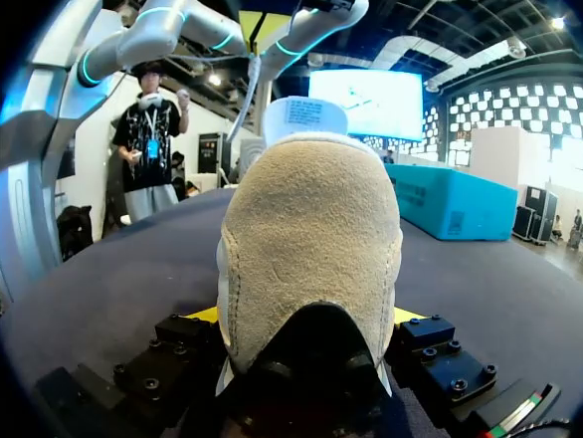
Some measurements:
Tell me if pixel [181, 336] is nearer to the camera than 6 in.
Yes.
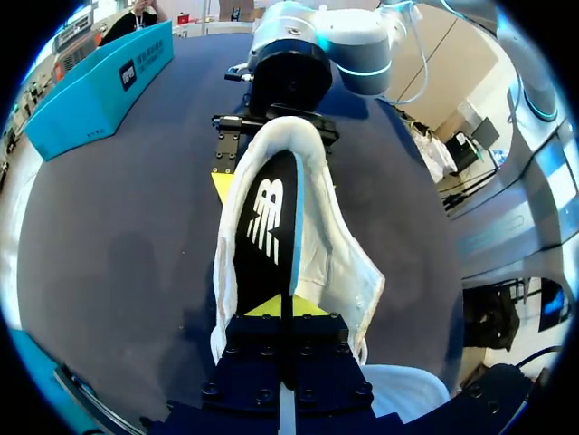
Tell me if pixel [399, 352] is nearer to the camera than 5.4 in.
No.
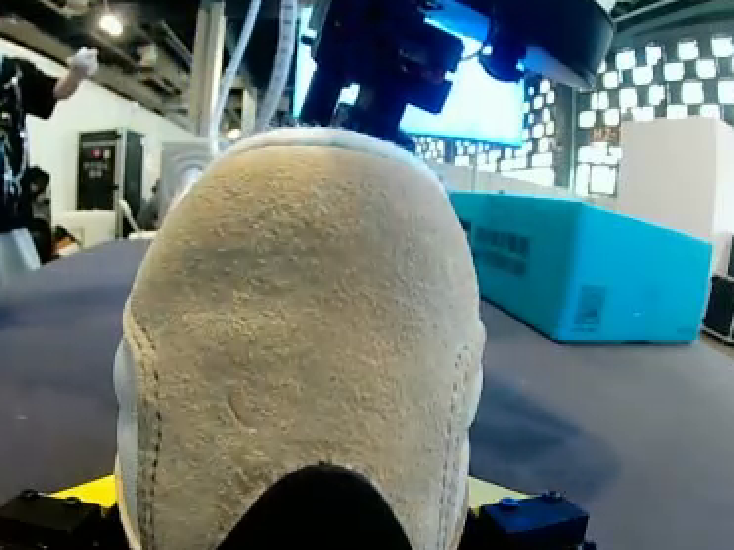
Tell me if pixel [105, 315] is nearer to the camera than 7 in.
No.
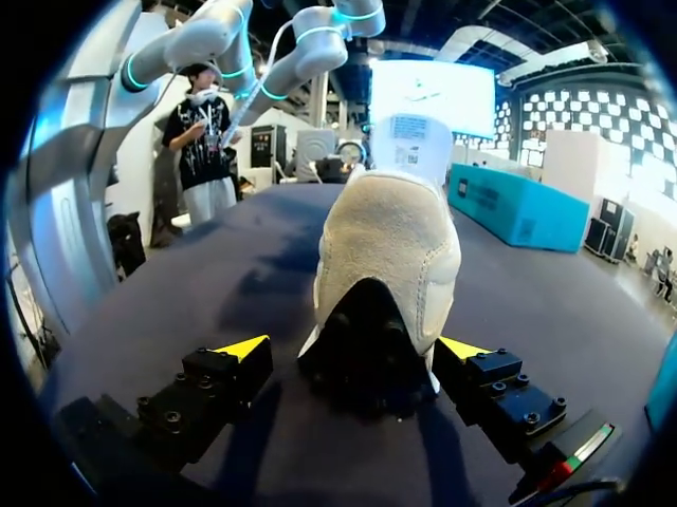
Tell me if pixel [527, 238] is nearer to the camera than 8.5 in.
No.
